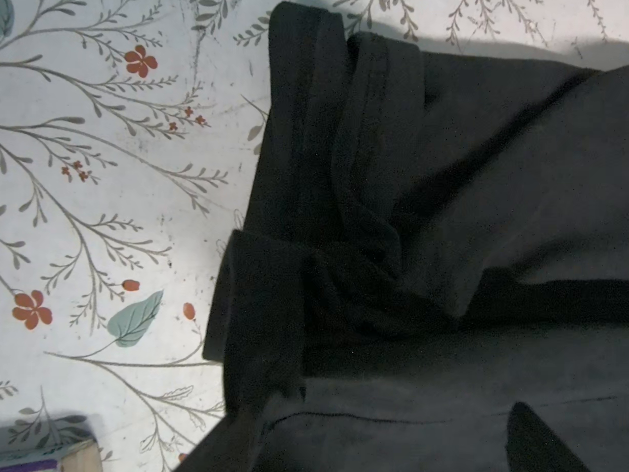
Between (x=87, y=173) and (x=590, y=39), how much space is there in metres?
0.26

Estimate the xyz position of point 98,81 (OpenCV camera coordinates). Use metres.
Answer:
(-0.102, -0.071, 0.189)

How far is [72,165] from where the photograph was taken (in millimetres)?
193

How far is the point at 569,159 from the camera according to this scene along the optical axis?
0.14m

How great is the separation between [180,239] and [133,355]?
2.35 inches

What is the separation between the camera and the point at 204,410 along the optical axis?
19.1cm

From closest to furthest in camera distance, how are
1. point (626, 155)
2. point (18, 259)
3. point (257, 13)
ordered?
point (626, 155)
point (257, 13)
point (18, 259)

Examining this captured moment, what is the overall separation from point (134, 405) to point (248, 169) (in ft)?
0.41

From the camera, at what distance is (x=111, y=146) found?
19.0cm

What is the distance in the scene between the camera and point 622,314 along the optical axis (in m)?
0.14

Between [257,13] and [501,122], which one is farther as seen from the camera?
[257,13]

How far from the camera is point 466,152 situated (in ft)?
0.46

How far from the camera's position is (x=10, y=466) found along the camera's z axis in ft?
0.61

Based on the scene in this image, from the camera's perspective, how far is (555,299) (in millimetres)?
145

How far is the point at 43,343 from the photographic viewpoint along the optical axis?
20.0cm

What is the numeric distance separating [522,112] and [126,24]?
0.630ft

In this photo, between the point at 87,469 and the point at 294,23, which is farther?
the point at 87,469

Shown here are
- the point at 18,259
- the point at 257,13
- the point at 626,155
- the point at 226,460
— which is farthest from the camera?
the point at 18,259

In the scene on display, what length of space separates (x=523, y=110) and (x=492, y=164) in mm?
29

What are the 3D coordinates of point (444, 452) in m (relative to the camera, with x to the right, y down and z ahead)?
(0.063, 0.097, 0.157)

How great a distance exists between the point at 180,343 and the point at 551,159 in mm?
196

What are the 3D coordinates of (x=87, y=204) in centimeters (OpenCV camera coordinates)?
(-10.8, -1.5, 19.3)

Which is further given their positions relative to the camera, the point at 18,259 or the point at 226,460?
the point at 18,259
